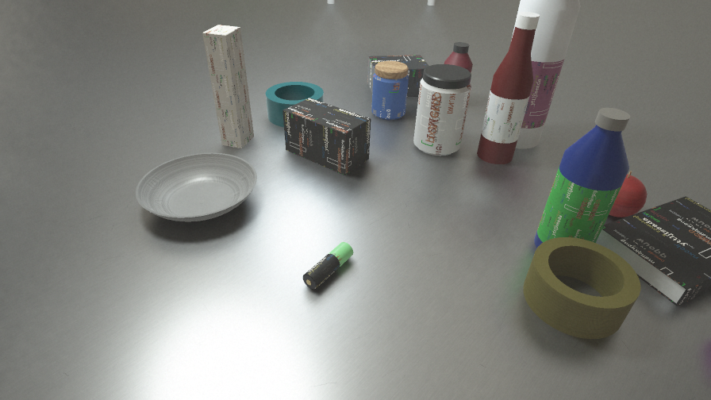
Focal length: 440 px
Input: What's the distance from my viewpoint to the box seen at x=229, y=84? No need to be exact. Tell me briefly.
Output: Roughly 69 cm from the viewpoint.
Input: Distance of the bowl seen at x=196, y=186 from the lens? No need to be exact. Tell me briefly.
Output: It's about 66 cm away.
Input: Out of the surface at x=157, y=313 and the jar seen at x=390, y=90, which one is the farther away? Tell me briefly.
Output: The jar seen at x=390, y=90 is the farther one.
